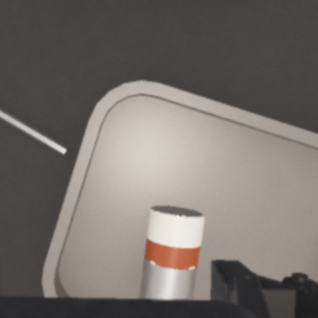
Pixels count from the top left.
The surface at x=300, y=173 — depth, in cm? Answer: Roughly 29.4 cm.
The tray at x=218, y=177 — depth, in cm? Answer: Roughly 29.1 cm.
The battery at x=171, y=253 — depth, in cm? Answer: Roughly 25.9 cm.
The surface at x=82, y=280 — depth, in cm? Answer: Roughly 29.0 cm.
